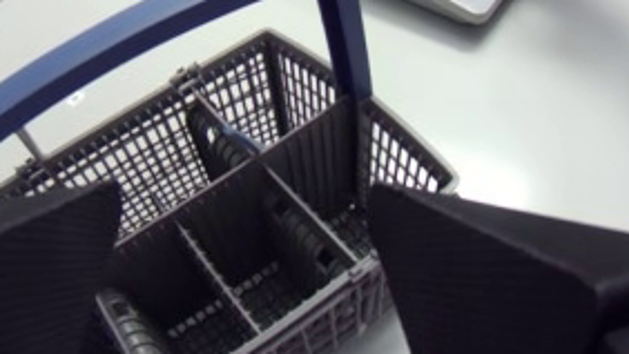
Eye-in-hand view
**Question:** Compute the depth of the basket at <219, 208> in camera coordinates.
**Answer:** About 9 inches

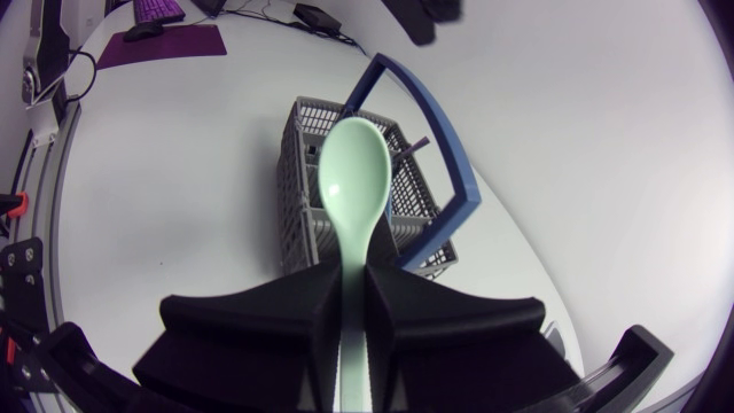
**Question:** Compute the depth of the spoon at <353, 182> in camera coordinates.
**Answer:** About 4 inches

